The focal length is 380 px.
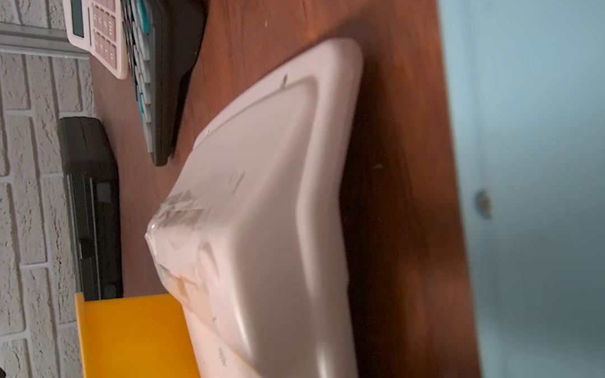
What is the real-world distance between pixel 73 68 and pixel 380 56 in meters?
0.859

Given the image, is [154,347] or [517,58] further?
[154,347]

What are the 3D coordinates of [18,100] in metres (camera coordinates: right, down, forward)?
(-0.544, -0.154, 0.704)

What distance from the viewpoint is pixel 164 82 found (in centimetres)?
19.1

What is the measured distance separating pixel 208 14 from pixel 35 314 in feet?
2.301

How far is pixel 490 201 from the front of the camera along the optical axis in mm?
64

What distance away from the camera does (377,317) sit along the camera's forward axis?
0.297ft

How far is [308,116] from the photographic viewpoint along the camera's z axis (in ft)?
0.260

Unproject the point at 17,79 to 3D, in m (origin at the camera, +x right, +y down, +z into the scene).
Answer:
(-0.548, -0.191, 0.711)

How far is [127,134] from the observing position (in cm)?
39.6

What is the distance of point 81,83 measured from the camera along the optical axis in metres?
0.771

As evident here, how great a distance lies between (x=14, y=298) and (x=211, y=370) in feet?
2.289

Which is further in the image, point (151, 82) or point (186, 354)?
point (151, 82)

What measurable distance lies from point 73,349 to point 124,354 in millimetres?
642

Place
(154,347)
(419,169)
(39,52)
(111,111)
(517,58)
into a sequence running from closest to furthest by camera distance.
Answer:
(517,58) < (419,169) < (154,347) < (111,111) < (39,52)

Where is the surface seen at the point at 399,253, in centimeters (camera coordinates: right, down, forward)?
(2.1, 1.4, 8.4)

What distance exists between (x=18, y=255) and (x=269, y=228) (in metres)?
0.777

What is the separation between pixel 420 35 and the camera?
0.080 meters

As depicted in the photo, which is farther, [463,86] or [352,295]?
[352,295]

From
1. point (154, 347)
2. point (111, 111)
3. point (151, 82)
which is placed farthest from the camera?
point (111, 111)

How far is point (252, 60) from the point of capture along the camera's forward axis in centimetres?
14.1

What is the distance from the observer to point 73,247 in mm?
500

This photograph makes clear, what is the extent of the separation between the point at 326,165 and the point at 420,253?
0.088 ft
